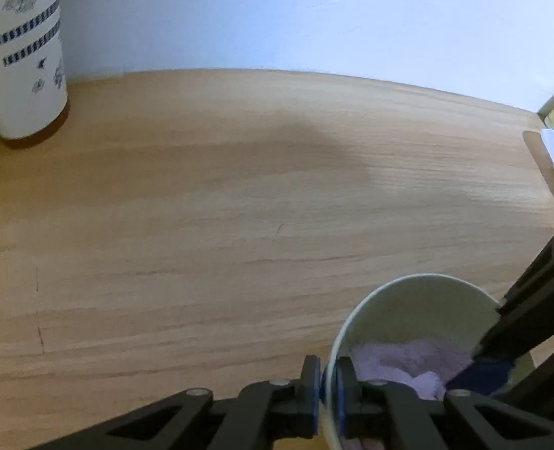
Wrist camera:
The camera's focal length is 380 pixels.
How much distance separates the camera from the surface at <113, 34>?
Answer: Looks like 32.3cm.
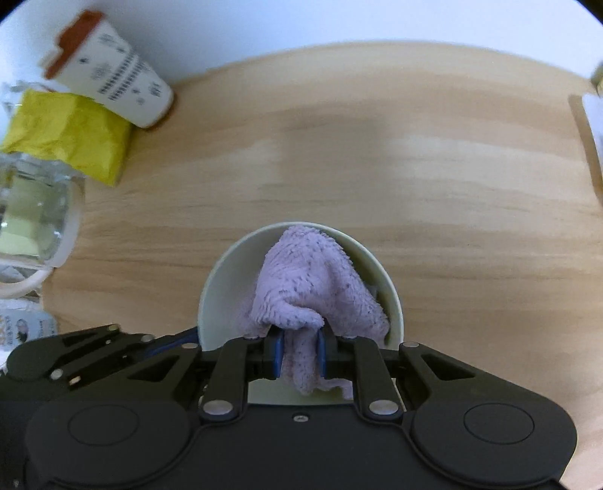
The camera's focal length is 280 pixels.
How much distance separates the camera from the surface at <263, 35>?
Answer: Looks like 26.0cm.
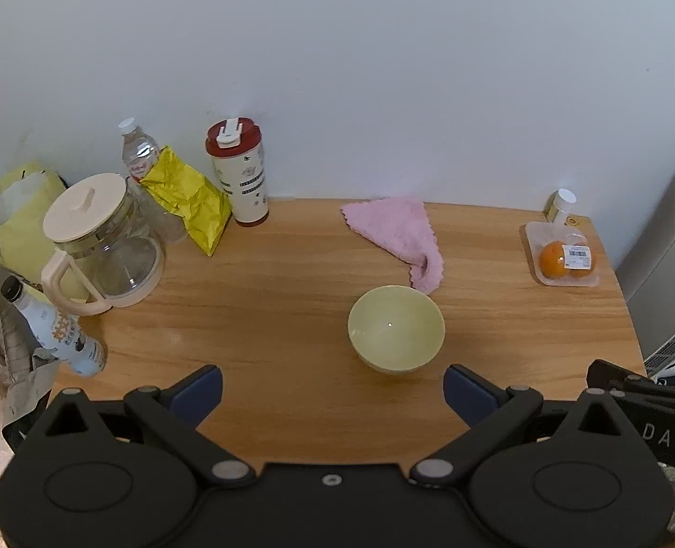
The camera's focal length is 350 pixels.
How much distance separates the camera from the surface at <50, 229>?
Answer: Looks like 39.5cm.
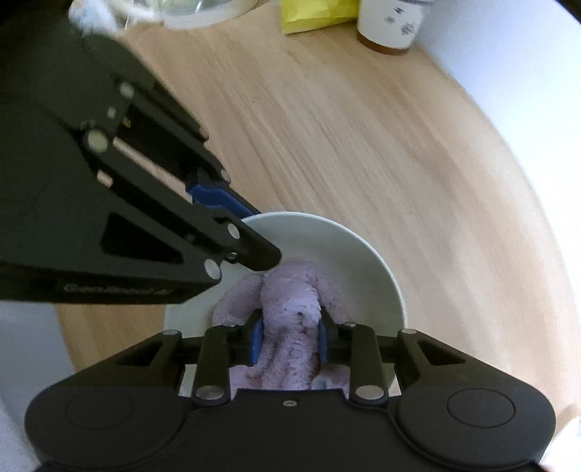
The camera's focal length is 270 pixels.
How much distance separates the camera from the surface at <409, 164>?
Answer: Looks like 18.7cm.
